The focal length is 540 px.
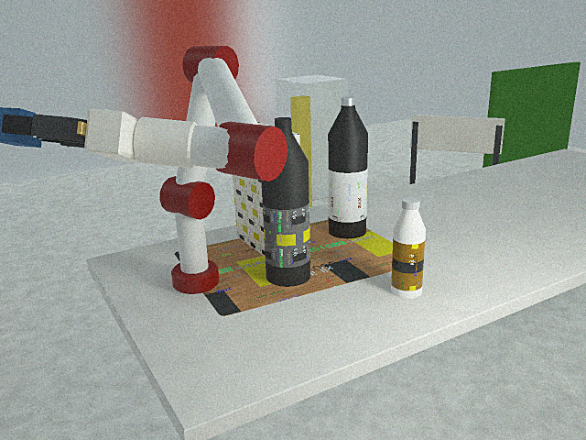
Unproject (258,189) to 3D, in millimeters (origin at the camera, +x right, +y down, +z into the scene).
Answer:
(-71, -63, 1120)

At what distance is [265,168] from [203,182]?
31.6 cm

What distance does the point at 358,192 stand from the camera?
120.9 centimetres

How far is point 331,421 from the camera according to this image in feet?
6.247

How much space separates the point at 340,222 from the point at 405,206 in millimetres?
309

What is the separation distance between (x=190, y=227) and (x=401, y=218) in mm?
376

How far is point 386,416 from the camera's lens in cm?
192.1

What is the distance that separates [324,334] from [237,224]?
0.448 meters

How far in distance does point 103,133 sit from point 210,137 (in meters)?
0.127

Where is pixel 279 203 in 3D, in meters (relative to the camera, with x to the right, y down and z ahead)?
(-0.024, -0.029, 0.975)

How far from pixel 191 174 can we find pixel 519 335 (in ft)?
6.275

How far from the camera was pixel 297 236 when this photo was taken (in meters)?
1.001

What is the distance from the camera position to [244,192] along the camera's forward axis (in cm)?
118.0

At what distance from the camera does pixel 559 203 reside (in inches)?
55.99

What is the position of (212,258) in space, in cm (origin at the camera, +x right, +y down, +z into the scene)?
(-17.3, 8.2, 116.4)

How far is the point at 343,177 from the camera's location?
3.915 feet

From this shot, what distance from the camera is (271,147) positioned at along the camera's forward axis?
677 mm

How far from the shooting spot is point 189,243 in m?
0.995
